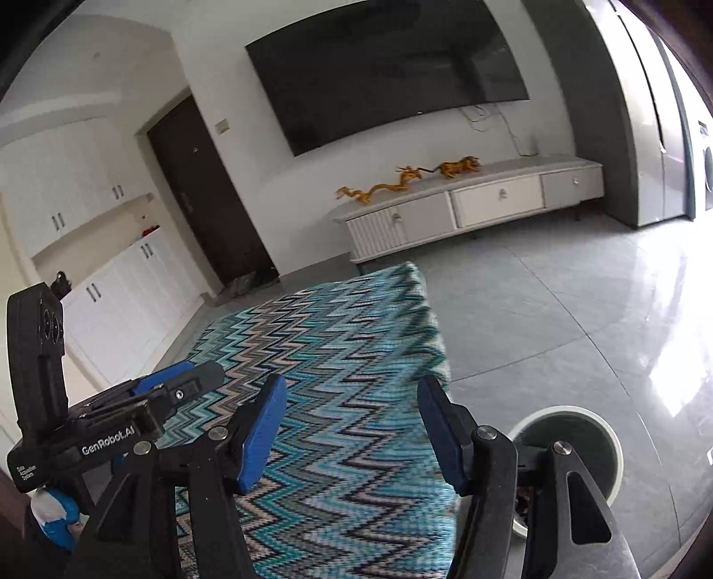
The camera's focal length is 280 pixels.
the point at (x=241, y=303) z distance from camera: 78.3 inches
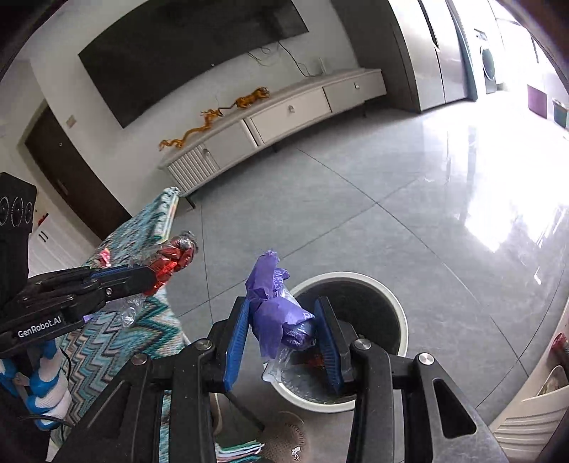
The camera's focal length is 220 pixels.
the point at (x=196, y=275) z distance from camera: 38.2 inches
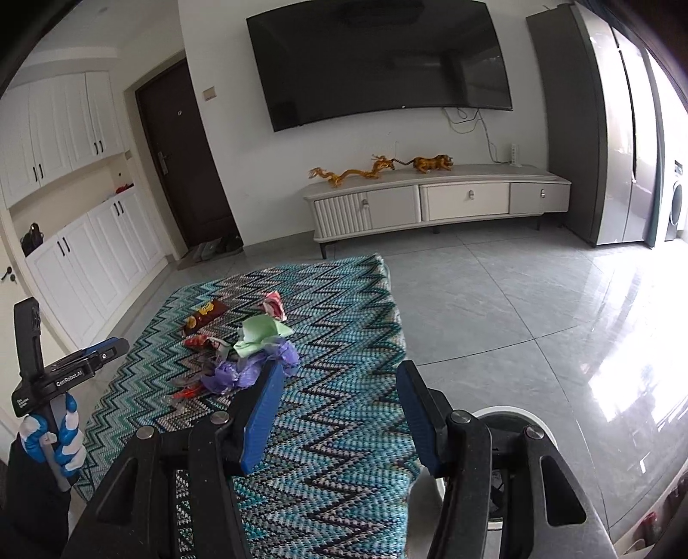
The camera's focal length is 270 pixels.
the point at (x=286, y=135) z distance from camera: 53.1 inches
